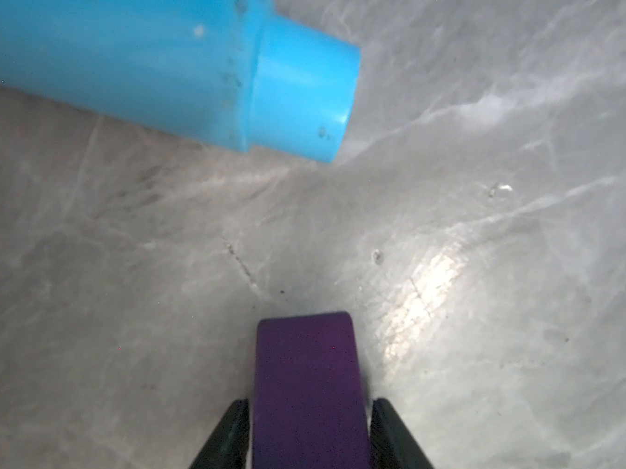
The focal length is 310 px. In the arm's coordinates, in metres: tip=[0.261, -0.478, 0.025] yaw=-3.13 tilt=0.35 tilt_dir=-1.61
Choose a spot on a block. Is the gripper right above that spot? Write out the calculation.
Block: pixel (311, 451)
Spot straight below the gripper: (308, 420)
Error right in the image ≈ 0.000 m
Error up in the image ≈ 0.001 m
Image right, in the arm's axes = (cos(yaw), sin(yaw)) = (cos(-3.13), sin(-3.13)) = (-1.000, -0.012)
Image up, in the arm's axes = (-sin(yaw), cos(yaw)) = (0.012, -1.000)
Move = error right · image right + error up · image up = 0.000 · (-1.000, -0.012) + 0.001 · (0.012, -1.000) = (0.000, -0.001) m
New position = tip + move = (0.261, -0.478) + (0.000, -0.001) = (0.261, -0.479) m
Distance to move = √(0.000² + (-0.001)²) = 0.001 m
Lined up (within 0.02 m)? 0.001 < 0.02, so yes
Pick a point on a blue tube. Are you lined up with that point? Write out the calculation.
Blue tube: pixel (103, 16)
Spot straight below the gripper: (308, 420)
Error right in the image ≈ -0.037 m
Error up in the image ≈ 0.091 m
Image right, in the arm's axes = (cos(yaw), sin(yaw)) = (cos(-3.13), sin(-3.13)) = (-1.000, -0.012)
Image up, in the arm's axes = (-sin(yaw), cos(yaw)) = (0.012, -1.000)
Move = error right · image right + error up · image up = -0.037 · (-1.000, -0.012) + 0.091 · (0.012, -1.000) = (0.038, -0.091) m
New position = tip + move = (0.261, -0.478) + (0.038, -0.091) = (0.299, -0.569) m
Distance to move = √(0.038² + (-0.091)²) = 0.099 m
Lined up (within 0.02 m)? 0.099 ≥ 0.02, so no
